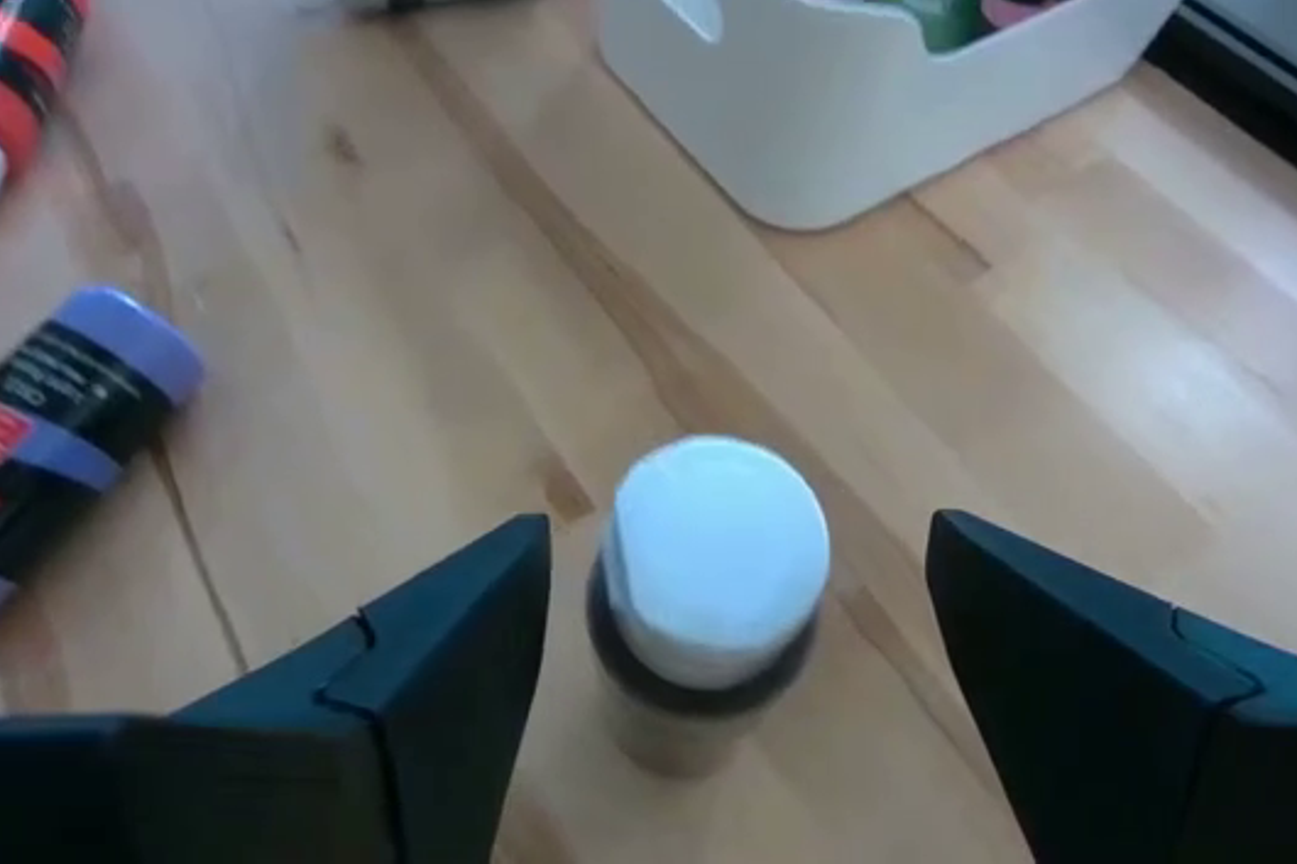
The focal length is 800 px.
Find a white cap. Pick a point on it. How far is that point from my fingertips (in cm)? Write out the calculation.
Where the fingertips would meet: pixel (760, 553), depth ≈ 10.9 cm
White cap: pixel (718, 542), depth ≈ 9.2 cm
Forward = object depth - fingertip depth = 9.2 - 10.9 = -1.7 cm
Right of the fingertips ≈ -0.6 cm
Down from the fingertips ≈ -0.4 cm
Total distance = √(forward² + right² + down²) = √((-1.7)² + (-0.6)² + (-0.4)²) = 1.8 cm
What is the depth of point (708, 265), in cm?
24.3
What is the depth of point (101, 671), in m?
0.176
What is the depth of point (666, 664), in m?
0.100
